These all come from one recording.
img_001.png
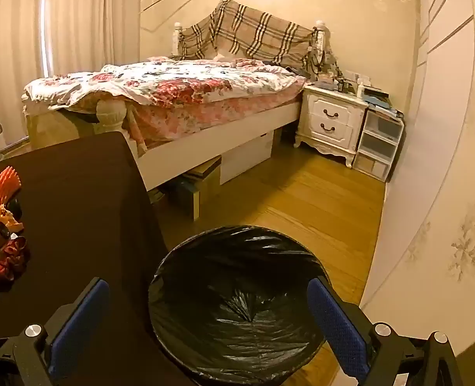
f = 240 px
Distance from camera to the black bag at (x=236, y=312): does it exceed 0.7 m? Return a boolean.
false
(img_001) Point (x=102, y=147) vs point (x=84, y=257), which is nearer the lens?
point (x=84, y=257)
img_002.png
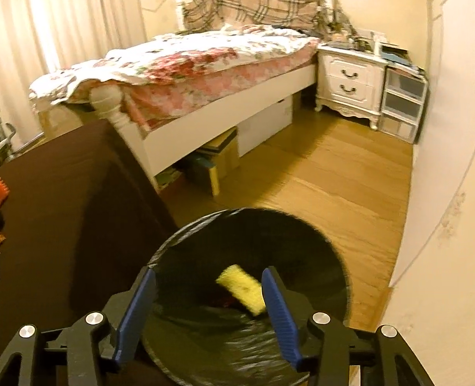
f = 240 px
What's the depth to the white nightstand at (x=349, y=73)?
1.438 m
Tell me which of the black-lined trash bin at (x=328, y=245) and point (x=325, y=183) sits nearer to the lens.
the black-lined trash bin at (x=328, y=245)
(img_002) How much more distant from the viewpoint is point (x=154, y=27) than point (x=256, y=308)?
2.335 m
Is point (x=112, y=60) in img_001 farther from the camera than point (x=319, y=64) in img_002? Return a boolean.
true
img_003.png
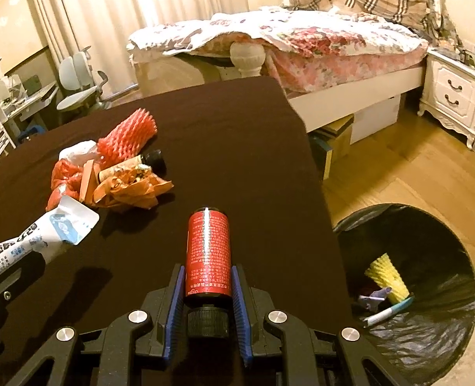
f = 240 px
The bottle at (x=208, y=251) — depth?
0.112 m
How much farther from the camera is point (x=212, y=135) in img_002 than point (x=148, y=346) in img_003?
0.946 m
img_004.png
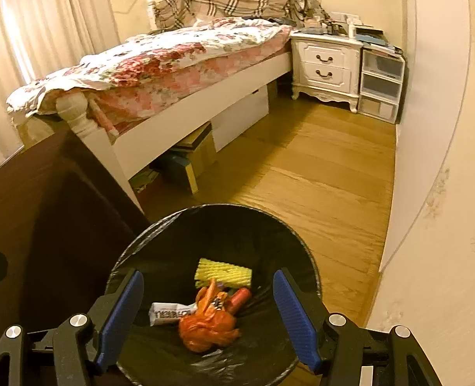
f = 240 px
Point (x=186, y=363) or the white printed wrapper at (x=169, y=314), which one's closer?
point (x=186, y=363)
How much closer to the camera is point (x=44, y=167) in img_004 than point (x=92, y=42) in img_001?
1.850 m
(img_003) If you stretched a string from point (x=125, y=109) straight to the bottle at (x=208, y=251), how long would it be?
0.399 m
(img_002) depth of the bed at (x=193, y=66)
0.743 m
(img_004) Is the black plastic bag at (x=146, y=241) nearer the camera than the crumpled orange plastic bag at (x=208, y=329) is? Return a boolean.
false
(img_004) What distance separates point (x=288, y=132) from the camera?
1.393 m
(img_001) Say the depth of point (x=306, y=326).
0.295 m
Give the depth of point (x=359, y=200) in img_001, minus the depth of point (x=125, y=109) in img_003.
1.004 m
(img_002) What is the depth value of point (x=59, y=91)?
0.727 m
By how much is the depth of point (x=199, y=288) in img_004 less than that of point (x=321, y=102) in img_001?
1.343 m
